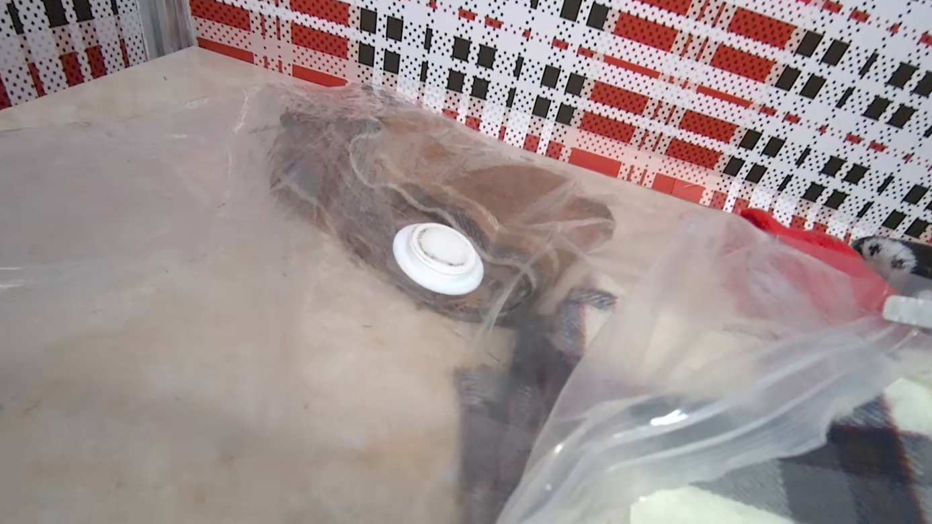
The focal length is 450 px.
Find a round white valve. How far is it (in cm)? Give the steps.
Pixel: (435, 253)
Opposite edges: (395, 236), (482, 279)
Size in pixels = sqrt((482 - 395)**2 + (279 - 236)**2) = 97 px
Physical size ~ 6.4 cm
Distance from the camera = focal length * physical size / size in pixels = 450 * 6.4 / 97 = 29.7 cm
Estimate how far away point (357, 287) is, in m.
0.28
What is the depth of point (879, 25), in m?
0.47
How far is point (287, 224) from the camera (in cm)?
30.6
